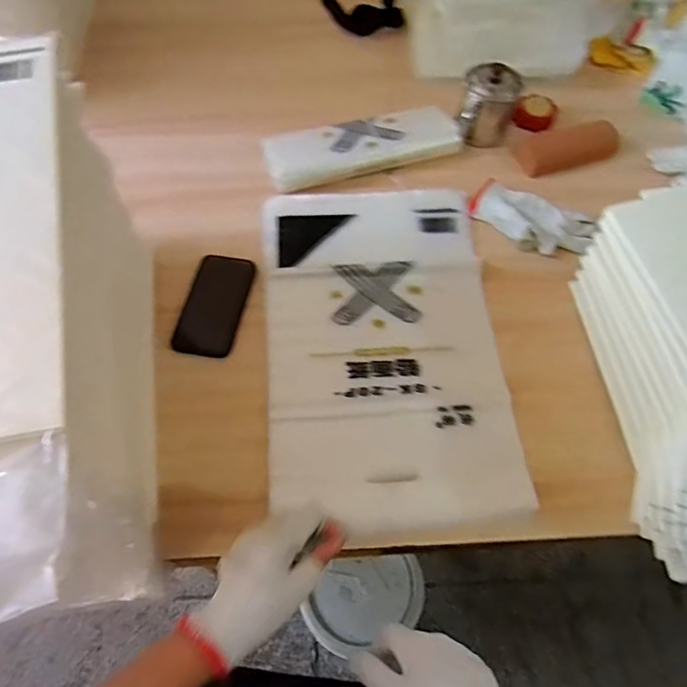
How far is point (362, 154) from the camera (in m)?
0.79
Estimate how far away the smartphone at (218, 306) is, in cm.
69.9
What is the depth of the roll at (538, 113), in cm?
88.9
